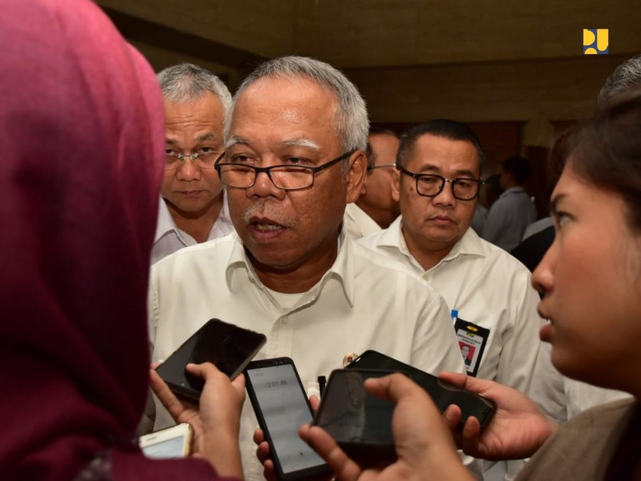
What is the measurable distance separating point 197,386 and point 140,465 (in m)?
0.69

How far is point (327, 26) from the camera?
367 inches

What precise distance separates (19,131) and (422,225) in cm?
257

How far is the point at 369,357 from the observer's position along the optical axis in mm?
1617

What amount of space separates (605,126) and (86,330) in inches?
35.3

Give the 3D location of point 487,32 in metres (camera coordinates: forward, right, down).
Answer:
(8.54, 2.18, -2.71)

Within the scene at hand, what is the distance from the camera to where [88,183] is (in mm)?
725

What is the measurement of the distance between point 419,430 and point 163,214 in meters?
2.17

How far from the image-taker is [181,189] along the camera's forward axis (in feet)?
9.73

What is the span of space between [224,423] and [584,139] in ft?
2.79

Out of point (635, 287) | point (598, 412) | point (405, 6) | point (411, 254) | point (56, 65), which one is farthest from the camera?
point (405, 6)

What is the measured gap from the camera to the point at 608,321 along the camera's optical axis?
1.06 metres

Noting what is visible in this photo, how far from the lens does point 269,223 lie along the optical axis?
1.89 m

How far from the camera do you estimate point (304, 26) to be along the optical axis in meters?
9.29

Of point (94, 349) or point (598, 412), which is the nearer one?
point (94, 349)

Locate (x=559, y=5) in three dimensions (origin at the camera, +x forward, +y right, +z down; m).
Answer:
(8.15, 2.98, -2.93)

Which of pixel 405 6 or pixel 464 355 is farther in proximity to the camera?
pixel 405 6

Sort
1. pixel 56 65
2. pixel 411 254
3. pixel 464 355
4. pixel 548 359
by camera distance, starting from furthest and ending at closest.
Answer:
1. pixel 411 254
2. pixel 464 355
3. pixel 548 359
4. pixel 56 65

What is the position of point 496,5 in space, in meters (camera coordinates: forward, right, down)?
(8.43, 2.27, -3.04)

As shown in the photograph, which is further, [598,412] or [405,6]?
[405,6]

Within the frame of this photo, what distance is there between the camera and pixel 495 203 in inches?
283

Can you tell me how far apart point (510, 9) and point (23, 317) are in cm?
870

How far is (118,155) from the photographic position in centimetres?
77
